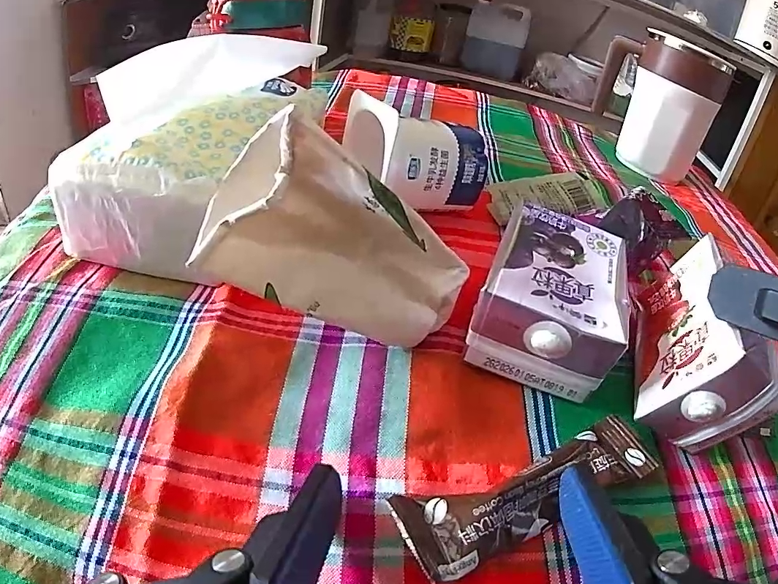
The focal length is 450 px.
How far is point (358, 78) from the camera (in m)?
0.354
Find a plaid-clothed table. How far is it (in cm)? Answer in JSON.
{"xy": [88, 407], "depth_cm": 11.5}
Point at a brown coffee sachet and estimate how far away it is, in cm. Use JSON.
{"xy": [514, 503], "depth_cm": 11.8}
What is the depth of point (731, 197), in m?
1.034
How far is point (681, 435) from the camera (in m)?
0.147
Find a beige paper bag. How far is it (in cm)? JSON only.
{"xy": [324, 233], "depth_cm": 13.8}
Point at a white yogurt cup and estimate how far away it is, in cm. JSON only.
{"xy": [425, 160], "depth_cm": 18.8}
